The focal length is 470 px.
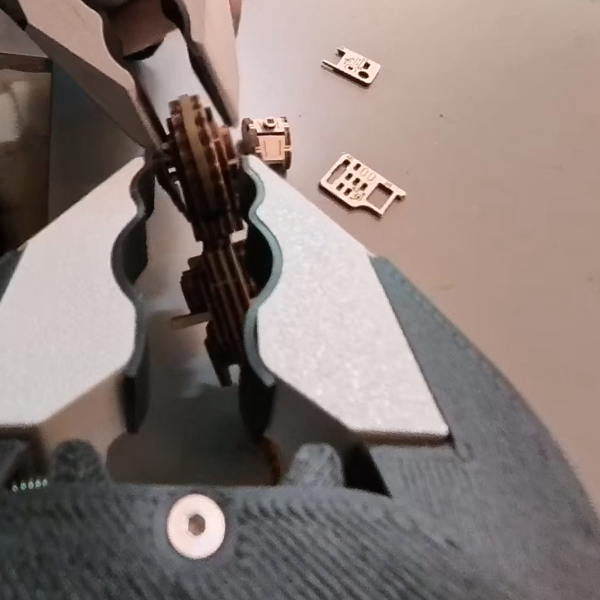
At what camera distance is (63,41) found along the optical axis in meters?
0.12

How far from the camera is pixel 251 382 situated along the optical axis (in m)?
0.08

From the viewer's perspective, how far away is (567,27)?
0.38m

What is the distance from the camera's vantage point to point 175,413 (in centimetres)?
18.2

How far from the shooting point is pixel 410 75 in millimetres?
301

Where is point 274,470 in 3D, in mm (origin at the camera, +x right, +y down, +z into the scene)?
(-13, 57, 187)

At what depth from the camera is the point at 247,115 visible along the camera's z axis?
249 mm

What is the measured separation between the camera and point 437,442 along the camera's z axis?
0.07 metres

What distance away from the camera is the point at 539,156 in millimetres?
302

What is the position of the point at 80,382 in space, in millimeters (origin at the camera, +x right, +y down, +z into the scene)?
(-32, 12, 67)

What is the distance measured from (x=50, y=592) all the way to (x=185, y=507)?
1.5 centimetres

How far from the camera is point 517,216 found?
275 mm

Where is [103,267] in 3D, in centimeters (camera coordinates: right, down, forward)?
(-3.8, -0.6, 8.4)
